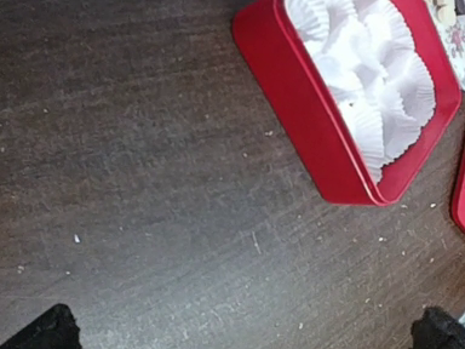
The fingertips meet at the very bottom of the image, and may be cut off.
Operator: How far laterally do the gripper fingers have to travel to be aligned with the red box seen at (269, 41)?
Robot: right 1.5cm
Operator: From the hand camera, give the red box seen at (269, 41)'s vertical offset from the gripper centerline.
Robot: up 2.4cm
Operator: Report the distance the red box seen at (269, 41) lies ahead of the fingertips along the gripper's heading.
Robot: 21.2cm
